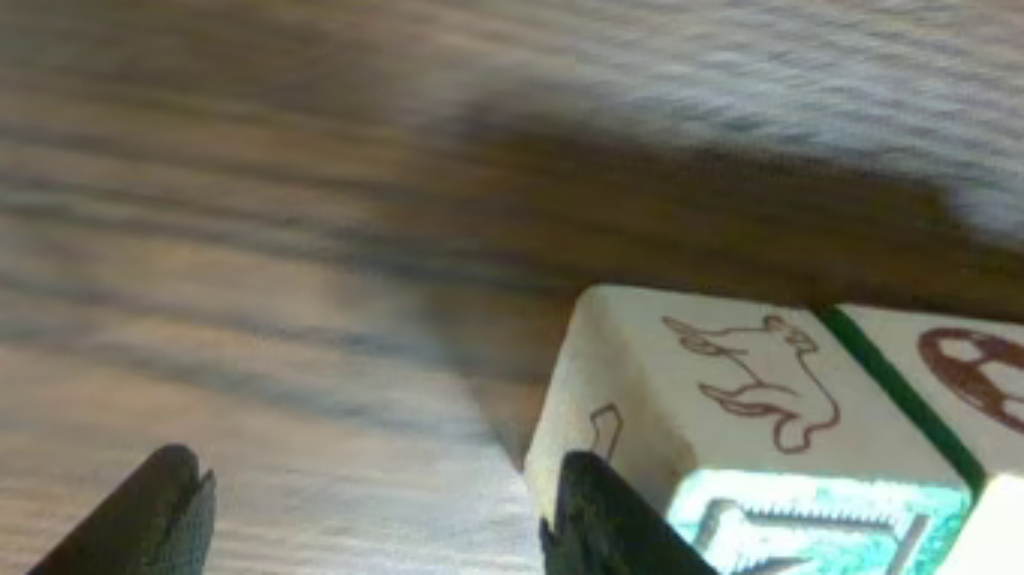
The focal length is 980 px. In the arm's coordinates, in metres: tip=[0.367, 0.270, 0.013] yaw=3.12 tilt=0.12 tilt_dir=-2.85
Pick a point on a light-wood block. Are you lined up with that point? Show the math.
Light-wood block: pixel (715, 389)
Going straight down, the gripper lands at: (354, 381)
Gap right in the image ≈ 0.035 m
Gap up in the image ≈ 0.010 m
Image right, in the arm's axes = (cos(yaw), sin(yaw)) = (cos(3.12), sin(3.12)) = (-1.000, 0.022)
Image up, in the arm's axes = (-sin(yaw), cos(yaw)) = (-0.022, -1.000)
Move = gap right × image right + gap up × image up = 0.035 × (-1.000, 0.022) + 0.010 × (-0.022, -1.000) = (-0.035, -0.009) m
New position = tip + move = (0.367, 0.270) + (-0.035, -0.009) = (0.332, 0.261) m
Distance to move = √((-0.035)² + (-0.009)²) = 0.036 m
Lined up (within 0.02 m)? 0.036 ≥ 0.02, so no
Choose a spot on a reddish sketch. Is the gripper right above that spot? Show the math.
Reddish sketch: pixel (793, 401)
Going straight down, the gripper lands at: (354, 381)
Gap right in the image ≈ 0.043 m
Gap up in the image ≈ 0.008 m (measured parallel to the ground, though from here the point appears below the landing spot)
Image right, in the arm's axes = (cos(yaw), sin(yaw)) = (cos(3.12), sin(3.12)) = (-1.000, 0.022)
Image up, in the arm's axes = (-sin(yaw), cos(yaw)) = (-0.022, -1.000)
Move = gap right × image right + gap up × image up = 0.043 × (-1.000, 0.022) + 0.008 × (-0.022, -1.000) = (-0.043, -0.007) m
New position = tip + move = (0.367, 0.270) + (-0.043, -0.007) = (0.324, 0.263) m
Distance to move = √((-0.043)² + (-0.007)²) = 0.044 m
Lined up (within 0.02 m)? 0.044 ≥ 0.02, so no
